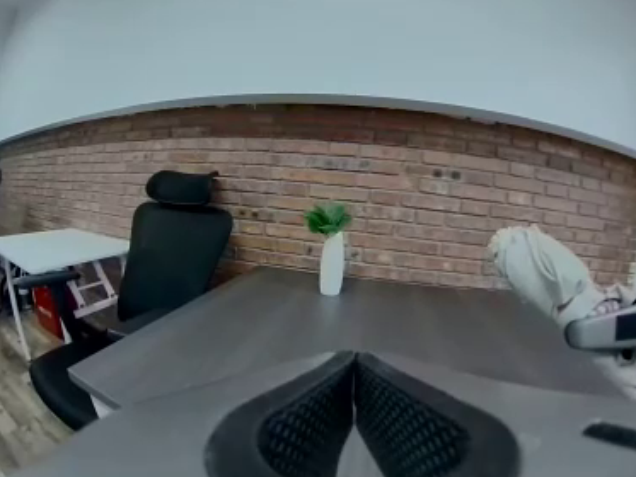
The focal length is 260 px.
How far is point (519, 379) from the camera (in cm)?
41.6
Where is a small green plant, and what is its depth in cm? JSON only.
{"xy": [323, 218], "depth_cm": 76.3}
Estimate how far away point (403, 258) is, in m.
1.004
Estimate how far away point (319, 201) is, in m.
1.015
